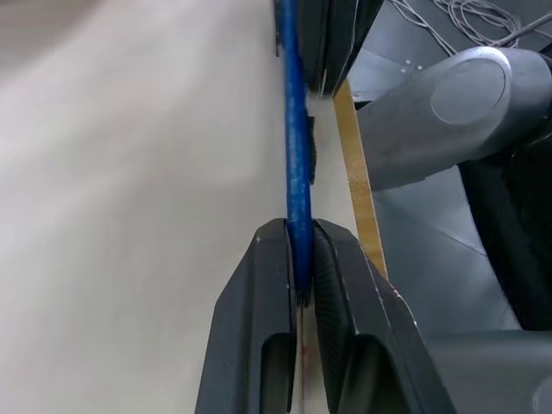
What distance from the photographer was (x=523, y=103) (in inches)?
9.70

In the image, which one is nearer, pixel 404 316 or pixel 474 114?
pixel 404 316

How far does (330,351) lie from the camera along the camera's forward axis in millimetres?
67

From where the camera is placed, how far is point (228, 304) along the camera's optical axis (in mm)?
65

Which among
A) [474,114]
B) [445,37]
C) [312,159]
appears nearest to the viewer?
[312,159]

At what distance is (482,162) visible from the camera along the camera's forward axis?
30.3cm

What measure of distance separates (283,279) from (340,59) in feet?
0.221

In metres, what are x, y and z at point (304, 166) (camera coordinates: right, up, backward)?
(0.008, 0.011, -0.096)

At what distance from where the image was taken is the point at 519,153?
268mm

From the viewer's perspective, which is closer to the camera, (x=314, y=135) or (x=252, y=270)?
(x=252, y=270)

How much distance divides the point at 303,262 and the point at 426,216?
86.6 centimetres

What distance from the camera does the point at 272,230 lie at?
0.083 metres

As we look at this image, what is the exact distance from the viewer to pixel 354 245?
0.252ft

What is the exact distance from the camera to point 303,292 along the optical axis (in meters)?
0.083

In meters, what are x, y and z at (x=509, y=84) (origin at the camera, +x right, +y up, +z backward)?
(0.171, 0.089, -0.243)

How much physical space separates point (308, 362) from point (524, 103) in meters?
0.266

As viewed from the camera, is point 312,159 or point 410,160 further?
point 410,160

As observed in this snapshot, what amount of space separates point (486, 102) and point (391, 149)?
3.31 inches

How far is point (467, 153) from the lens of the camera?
28.2 centimetres

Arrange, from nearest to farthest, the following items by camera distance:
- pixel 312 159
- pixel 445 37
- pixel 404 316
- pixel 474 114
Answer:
pixel 404 316 → pixel 312 159 → pixel 474 114 → pixel 445 37

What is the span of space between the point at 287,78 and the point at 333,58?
16mm

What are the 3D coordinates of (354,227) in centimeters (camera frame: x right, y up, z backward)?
(2.4, -0.6, -10.5)

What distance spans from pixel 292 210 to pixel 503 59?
251 mm
